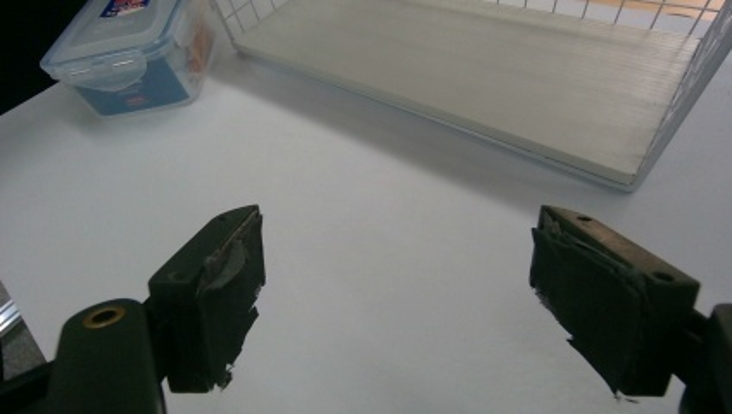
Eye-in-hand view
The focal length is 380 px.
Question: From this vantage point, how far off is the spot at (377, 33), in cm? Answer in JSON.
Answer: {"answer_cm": 36.1}

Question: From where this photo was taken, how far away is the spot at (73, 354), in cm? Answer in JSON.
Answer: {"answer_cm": 5.5}

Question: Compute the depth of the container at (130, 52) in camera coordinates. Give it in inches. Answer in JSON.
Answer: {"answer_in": 12.6}

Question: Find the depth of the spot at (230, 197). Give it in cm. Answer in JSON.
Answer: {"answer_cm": 29.0}

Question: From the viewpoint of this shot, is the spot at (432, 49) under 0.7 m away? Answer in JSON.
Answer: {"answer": true}

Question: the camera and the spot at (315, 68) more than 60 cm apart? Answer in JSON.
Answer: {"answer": false}

